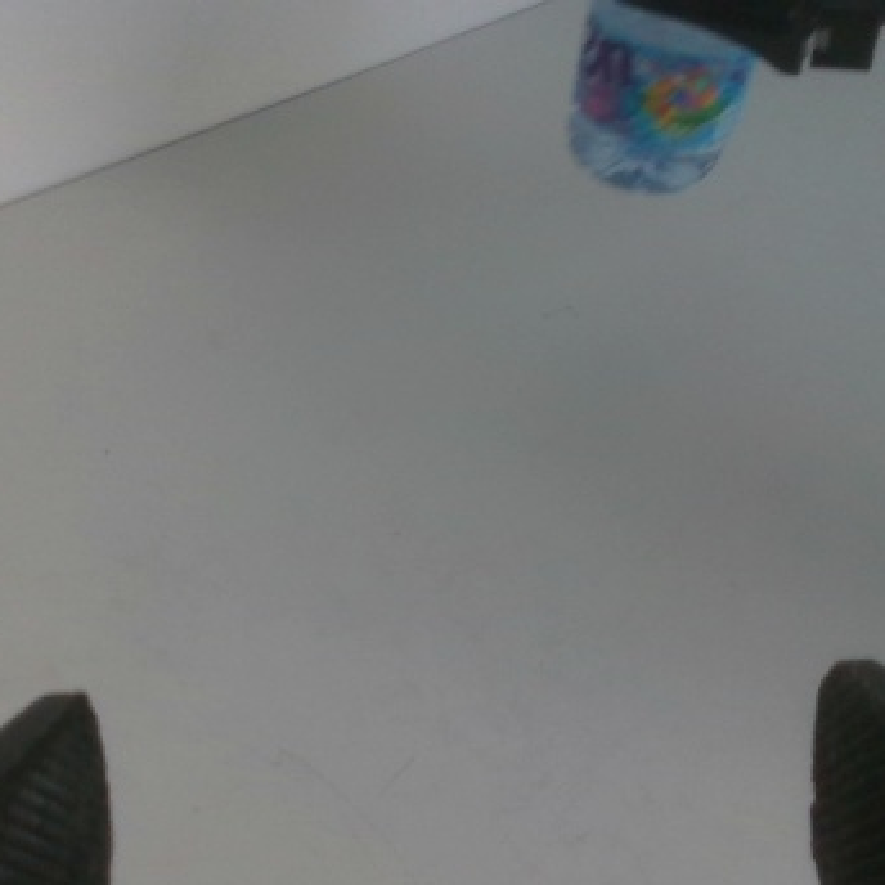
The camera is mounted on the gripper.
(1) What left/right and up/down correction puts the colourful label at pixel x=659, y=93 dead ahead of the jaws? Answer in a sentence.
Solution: In the wrist camera view, aligning the jaws with the colourful label at pixel x=659, y=93 takes a move of 74 millimetres to the right and 47 millimetres up.
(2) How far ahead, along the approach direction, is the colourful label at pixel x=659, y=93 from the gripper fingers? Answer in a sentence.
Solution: Along where the gripper points, the separation between its tips and the colourful label at pixel x=659, y=93 is 328 millimetres.
